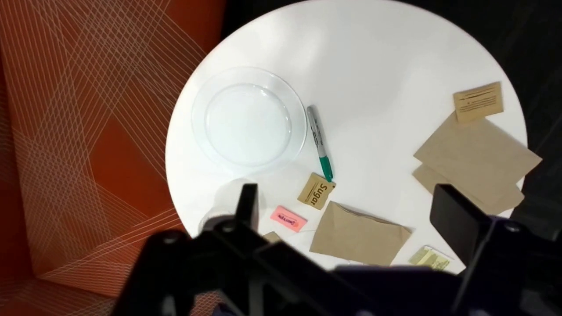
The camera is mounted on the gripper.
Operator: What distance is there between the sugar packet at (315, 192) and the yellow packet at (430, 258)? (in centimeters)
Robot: approx 26 centimeters
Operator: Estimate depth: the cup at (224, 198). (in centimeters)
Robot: The camera is 58 centimeters from the cup at (224, 198).
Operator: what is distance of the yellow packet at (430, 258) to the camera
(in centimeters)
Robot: That's 61 centimeters.
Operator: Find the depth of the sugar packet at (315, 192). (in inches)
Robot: Maybe 22 inches.
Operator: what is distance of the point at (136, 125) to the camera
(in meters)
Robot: 0.81 meters or so.
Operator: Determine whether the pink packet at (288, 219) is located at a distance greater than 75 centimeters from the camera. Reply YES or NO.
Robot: NO
